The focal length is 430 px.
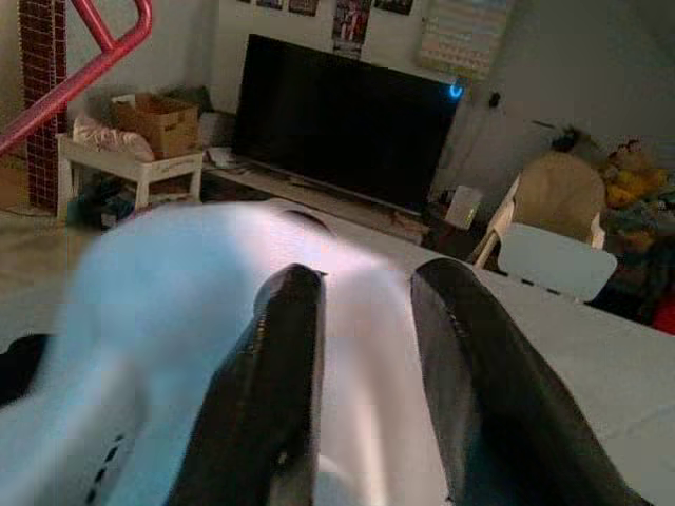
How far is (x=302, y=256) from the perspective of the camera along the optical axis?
0.377 ft

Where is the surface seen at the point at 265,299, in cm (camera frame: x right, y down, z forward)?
(-1.3, 1.0, 7.8)

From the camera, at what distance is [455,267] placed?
9.1 centimetres

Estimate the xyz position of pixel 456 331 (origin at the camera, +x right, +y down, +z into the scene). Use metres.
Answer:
(0.019, 0.014, 0.069)

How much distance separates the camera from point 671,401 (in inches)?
17.42

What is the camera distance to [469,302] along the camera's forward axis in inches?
2.96

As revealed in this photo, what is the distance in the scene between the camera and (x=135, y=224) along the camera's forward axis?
0.12 m

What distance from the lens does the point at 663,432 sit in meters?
0.39

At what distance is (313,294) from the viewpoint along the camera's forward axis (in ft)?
0.26

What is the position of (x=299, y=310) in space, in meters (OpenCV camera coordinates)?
(-0.006, 0.011, 0.073)

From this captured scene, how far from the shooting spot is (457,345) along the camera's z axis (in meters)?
0.07

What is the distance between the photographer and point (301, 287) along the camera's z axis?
3.14 inches

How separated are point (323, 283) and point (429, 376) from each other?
28 mm
